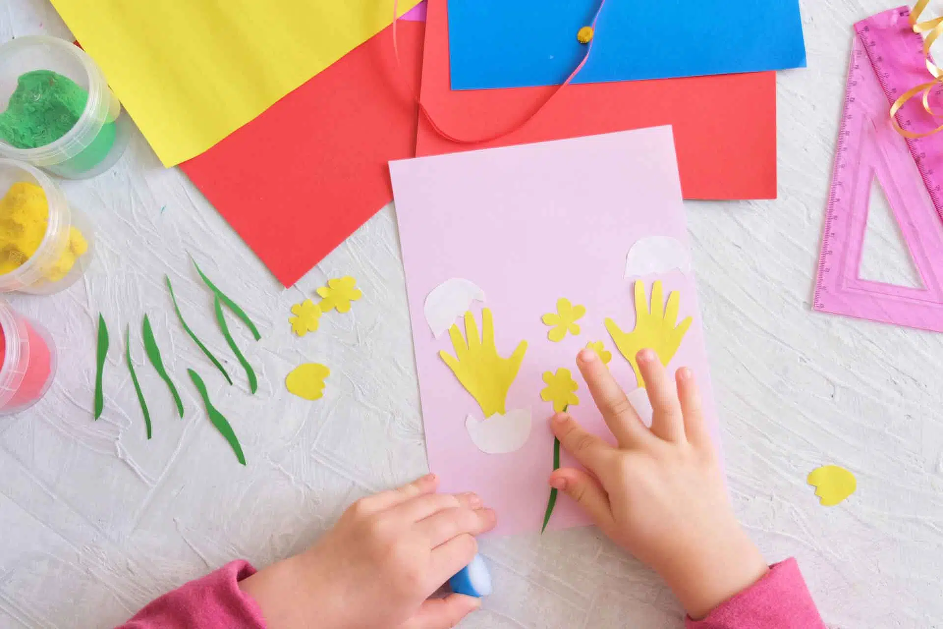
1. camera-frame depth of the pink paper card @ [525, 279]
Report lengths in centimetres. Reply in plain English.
The distance between the lens and the pink paper card @ [525, 279] is 50.5 cm.
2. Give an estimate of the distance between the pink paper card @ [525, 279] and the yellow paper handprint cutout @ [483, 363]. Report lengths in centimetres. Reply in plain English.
Taking depth into account, the pink paper card @ [525, 279] and the yellow paper handprint cutout @ [483, 363] are 4.9 cm apart.
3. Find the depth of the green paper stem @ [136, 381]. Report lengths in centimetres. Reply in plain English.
The image puts the green paper stem @ [136, 381] at a depth of 50.5 cm.
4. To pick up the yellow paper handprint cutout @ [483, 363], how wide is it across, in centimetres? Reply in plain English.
Width-wise, the yellow paper handprint cutout @ [483, 363] comes in at 3.9 cm.
